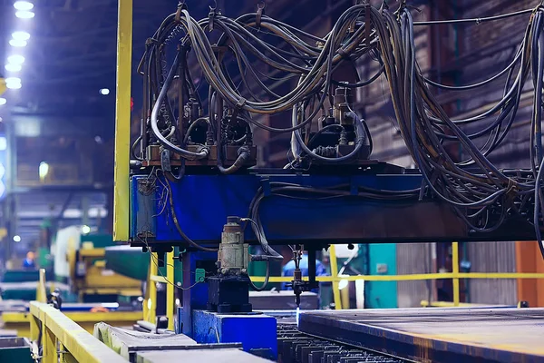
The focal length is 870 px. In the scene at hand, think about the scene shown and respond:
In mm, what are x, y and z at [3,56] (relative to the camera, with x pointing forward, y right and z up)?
(20703, -6404, 2970)

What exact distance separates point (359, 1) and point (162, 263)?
72.6 inches

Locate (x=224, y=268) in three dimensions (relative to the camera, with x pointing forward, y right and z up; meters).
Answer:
(3.71, -0.20, -0.37)

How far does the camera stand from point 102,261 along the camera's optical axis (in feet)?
51.2

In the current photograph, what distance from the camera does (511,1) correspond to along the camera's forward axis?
10.9 m

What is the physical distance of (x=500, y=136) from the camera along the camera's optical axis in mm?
5203

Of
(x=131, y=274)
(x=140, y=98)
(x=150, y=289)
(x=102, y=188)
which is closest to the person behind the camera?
(x=150, y=289)

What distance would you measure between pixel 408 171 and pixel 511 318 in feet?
3.01

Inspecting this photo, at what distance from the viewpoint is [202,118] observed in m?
4.33

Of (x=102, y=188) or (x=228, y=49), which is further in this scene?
(x=102, y=188)

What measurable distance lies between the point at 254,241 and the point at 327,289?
8455 millimetres

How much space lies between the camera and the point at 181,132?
14.0 feet

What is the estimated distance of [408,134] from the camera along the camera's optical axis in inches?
164

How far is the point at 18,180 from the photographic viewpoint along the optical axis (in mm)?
33031

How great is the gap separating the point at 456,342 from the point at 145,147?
1.98m

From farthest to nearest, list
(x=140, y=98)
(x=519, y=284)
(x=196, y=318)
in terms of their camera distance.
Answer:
(x=140, y=98) > (x=519, y=284) > (x=196, y=318)

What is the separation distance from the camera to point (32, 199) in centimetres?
4144

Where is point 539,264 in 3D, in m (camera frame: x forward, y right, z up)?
(10.33, 3.17, -0.99)

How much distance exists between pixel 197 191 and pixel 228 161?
21cm

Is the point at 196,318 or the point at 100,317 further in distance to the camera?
the point at 100,317

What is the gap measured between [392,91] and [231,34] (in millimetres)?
847

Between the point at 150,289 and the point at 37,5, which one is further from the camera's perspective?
the point at 37,5

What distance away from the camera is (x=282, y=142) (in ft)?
58.0
